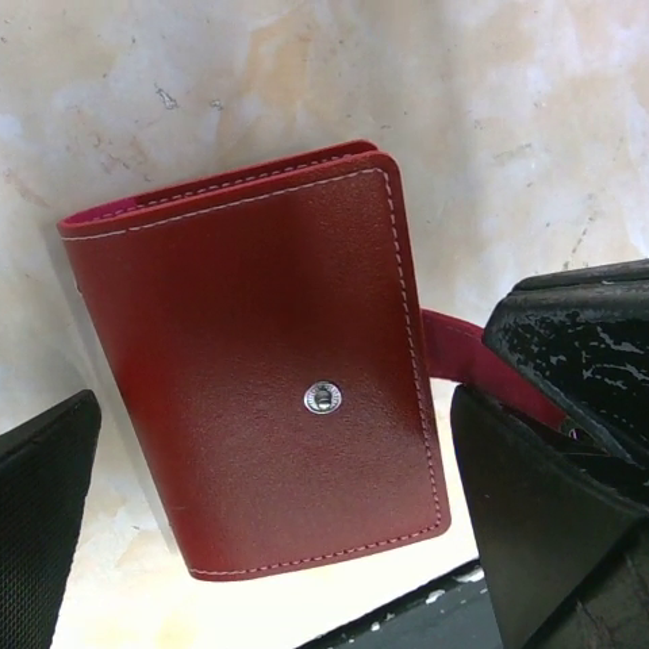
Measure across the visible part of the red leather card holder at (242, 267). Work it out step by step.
Actual size ≈ 7.1 cm
Opposite edges: (126, 406), (422, 333)
Apparent size = √((422 − 126)² + (406 − 333)²) = 305 px
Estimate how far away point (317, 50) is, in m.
0.14
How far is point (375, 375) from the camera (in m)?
0.14
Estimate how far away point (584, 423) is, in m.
0.11
